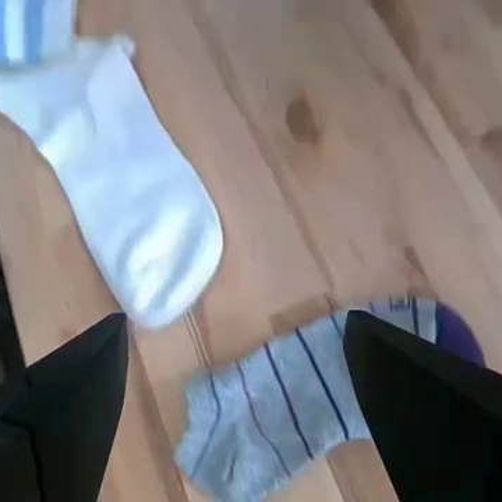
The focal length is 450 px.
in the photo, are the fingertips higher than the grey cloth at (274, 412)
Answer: yes
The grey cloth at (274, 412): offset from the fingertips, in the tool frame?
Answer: right 0.029 m, down 0.108 m, forward 0.098 m
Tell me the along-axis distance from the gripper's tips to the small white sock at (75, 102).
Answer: about 0.260 m
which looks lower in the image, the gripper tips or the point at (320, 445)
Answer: the point at (320, 445)
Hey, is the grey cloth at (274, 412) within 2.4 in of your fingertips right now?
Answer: no
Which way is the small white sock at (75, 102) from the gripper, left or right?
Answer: left
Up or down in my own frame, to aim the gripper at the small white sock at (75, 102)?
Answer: up
